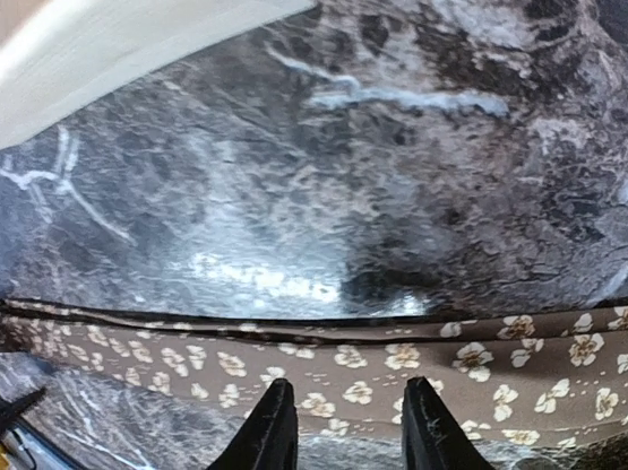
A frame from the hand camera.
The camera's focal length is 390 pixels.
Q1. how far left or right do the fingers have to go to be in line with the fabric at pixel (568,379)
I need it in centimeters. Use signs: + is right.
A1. +6.4

